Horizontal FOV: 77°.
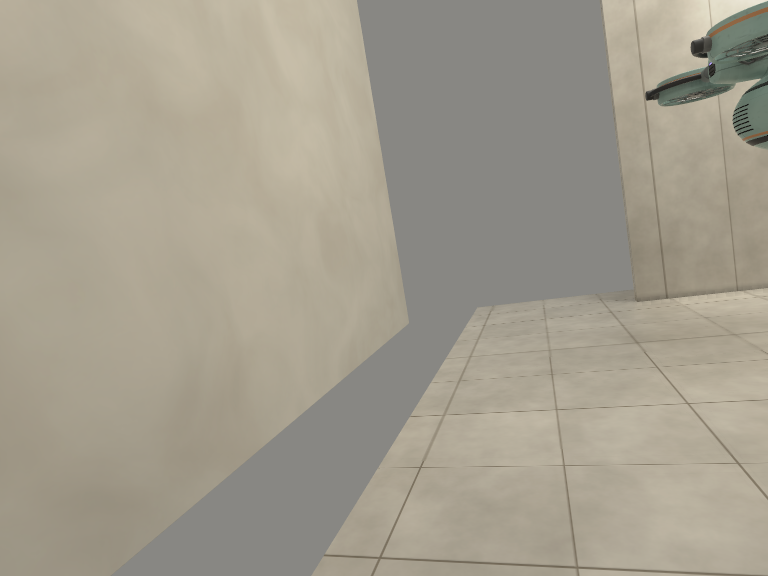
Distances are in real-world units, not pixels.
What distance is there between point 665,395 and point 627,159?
1.52 m

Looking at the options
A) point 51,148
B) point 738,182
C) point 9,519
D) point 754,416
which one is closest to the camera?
point 9,519

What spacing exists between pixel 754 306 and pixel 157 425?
221.6cm

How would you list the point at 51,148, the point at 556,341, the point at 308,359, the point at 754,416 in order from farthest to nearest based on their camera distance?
the point at 556,341 > the point at 308,359 > the point at 754,416 > the point at 51,148

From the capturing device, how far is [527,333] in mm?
2149

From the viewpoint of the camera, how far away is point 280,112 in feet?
5.53

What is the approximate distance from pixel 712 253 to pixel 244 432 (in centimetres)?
227.1

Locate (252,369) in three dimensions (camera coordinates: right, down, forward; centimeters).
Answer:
(-36.4, 22.6, 133.1)

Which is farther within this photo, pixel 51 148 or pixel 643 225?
pixel 643 225

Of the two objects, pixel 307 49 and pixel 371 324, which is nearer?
pixel 307 49

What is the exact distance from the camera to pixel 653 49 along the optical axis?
7.427 feet

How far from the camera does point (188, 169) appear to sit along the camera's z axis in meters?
1.19

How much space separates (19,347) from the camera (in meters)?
0.75

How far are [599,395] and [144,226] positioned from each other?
3.956 ft

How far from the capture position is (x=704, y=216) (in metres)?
2.29

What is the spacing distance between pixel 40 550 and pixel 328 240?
136.6 cm

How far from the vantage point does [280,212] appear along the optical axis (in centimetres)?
159.3

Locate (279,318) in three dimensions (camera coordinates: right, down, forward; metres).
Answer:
(-0.326, 0.095, 1.501)

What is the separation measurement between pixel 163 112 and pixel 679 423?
4.507ft

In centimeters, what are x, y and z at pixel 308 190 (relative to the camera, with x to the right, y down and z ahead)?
(-28.5, -36.8, 181.7)

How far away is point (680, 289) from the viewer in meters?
2.37

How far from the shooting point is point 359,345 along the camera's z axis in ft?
6.90

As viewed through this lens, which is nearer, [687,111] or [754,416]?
[754,416]
